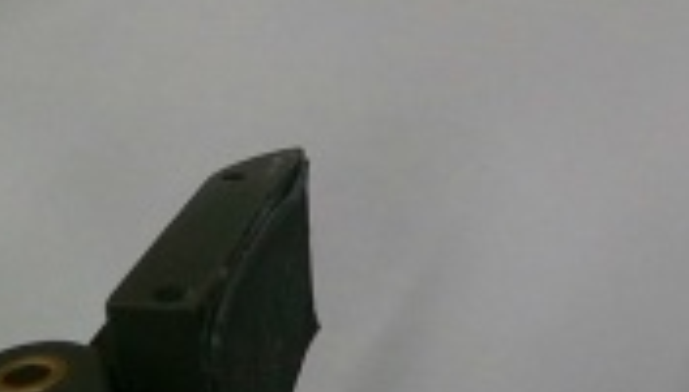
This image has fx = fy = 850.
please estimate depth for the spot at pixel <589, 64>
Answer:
The spot at pixel <589, 64> is at a depth of 203 millimetres.
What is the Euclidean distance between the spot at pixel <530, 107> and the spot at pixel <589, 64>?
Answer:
The vector from the spot at pixel <530, 107> to the spot at pixel <589, 64> has a length of 21 millimetres.
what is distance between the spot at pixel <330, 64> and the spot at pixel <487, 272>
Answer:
The distance from the spot at pixel <330, 64> to the spot at pixel <487, 272> is 59 millimetres.
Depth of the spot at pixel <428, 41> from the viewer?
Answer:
Seen from the camera, the spot at pixel <428, 41> lies at a depth of 201 millimetres.
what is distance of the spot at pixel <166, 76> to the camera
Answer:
The spot at pixel <166, 76> lies at roughly 191 millimetres from the camera.
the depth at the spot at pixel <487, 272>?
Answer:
The spot at pixel <487, 272> appears at a camera distance of 181 millimetres.
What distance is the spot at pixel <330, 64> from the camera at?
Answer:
The camera sees the spot at pixel <330, 64> at a depth of 196 millimetres.
